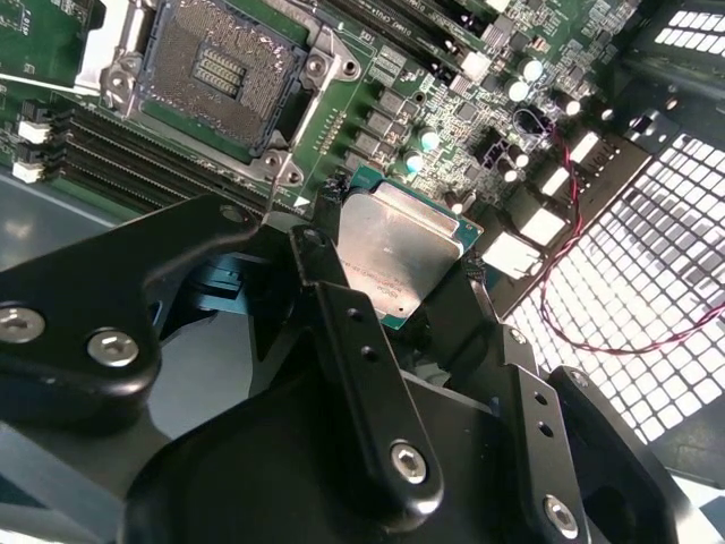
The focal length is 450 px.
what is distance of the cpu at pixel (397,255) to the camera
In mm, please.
147 mm from the camera.
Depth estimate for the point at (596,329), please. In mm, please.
163 mm from the camera.
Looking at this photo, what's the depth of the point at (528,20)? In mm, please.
The camera is 178 mm from the point at (528,20).
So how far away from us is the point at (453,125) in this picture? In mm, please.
The point at (453,125) sits about 201 mm away.
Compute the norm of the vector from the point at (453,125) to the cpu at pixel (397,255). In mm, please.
It's about 86 mm.
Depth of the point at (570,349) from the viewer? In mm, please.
Somewhere near 169 mm.
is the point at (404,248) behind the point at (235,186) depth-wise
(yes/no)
No
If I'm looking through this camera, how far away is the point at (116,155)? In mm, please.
It's about 208 mm away.
